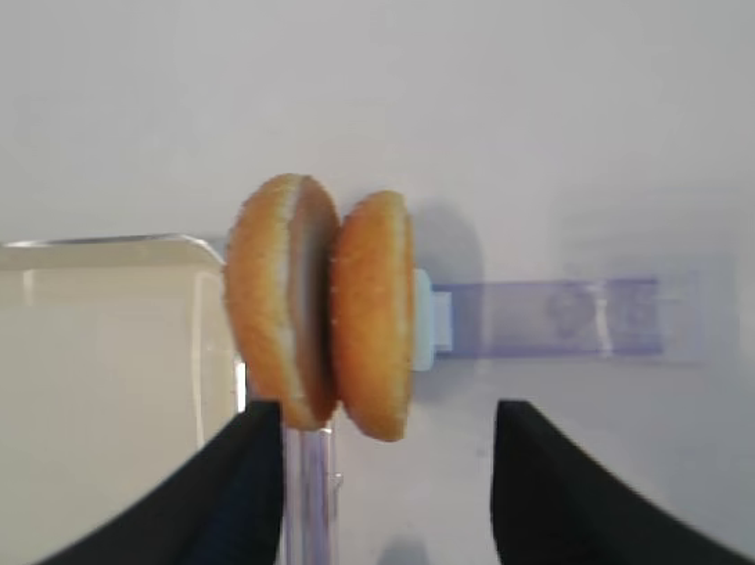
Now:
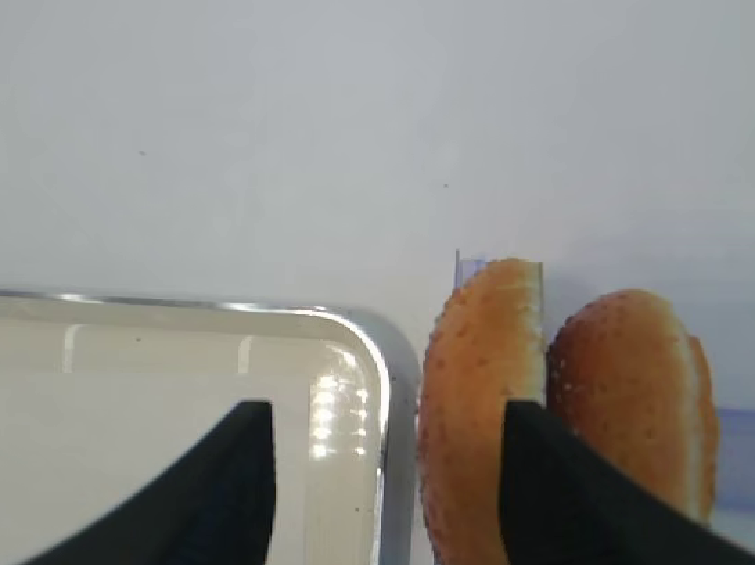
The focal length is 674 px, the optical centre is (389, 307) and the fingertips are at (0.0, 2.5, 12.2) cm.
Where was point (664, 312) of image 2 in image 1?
[391, 201]
